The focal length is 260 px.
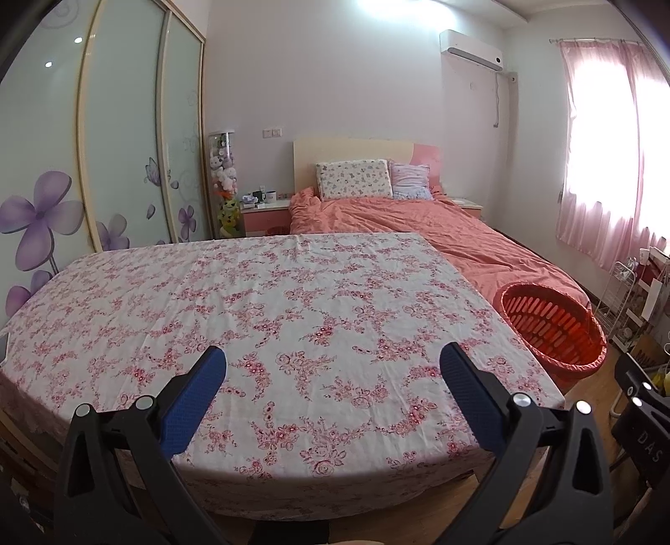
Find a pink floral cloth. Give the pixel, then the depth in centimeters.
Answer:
[268,310], 38.5 centimeters

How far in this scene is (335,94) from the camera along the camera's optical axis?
81.00 inches

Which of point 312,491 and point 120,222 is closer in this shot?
point 312,491

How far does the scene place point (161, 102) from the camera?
3.765 ft

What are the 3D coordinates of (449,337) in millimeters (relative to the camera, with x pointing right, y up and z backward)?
(163, -89, -329)

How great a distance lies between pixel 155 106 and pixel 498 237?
2.490 metres

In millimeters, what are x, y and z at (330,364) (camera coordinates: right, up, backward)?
(-4, -107, -292)

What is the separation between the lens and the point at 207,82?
1.775 meters

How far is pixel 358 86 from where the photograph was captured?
80.29 inches

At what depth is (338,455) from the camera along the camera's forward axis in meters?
0.191

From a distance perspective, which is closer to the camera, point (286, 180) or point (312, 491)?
point (312, 491)

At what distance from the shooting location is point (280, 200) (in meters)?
2.321

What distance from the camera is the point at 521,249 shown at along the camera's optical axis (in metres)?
1.330

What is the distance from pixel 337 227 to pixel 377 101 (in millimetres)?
1603

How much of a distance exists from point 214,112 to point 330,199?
146.2cm

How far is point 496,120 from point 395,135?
58.19 inches

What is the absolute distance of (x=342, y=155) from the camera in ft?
7.403

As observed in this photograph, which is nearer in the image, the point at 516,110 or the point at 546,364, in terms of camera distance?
the point at 546,364

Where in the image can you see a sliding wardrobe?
(105, 159)
